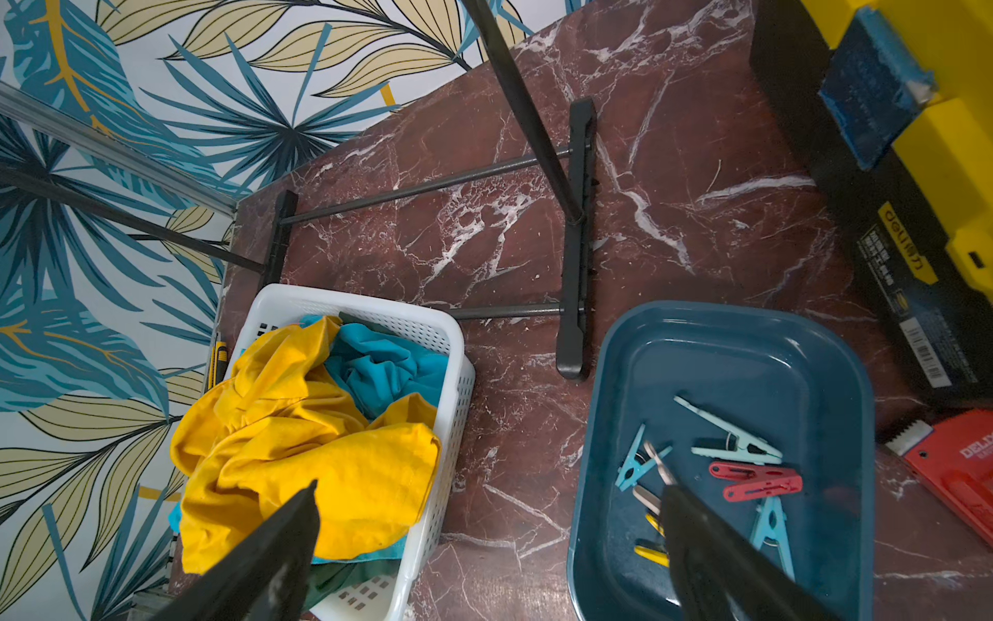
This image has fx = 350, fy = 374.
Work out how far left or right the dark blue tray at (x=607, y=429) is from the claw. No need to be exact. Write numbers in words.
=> Right by four inches.
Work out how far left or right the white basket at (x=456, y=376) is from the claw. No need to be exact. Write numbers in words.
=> Left by one inch.
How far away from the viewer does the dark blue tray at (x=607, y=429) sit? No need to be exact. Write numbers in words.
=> Twelve inches.
